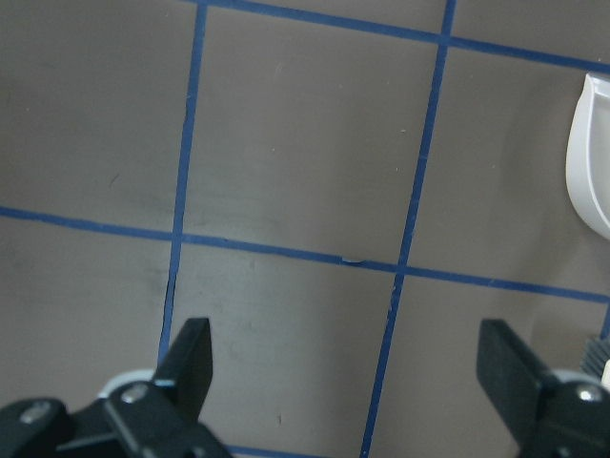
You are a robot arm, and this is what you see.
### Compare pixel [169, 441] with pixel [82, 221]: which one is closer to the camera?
Pixel [169, 441] is nearer.

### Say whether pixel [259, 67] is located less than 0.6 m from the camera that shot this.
Yes

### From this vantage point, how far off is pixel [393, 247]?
Looks like 0.467 m.

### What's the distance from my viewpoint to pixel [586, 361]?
The depth is 0.481 m.

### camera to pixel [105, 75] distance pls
Pixel [105, 75] sits about 0.447 m away.

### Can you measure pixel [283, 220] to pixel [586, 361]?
About 0.366 m, straight-line.

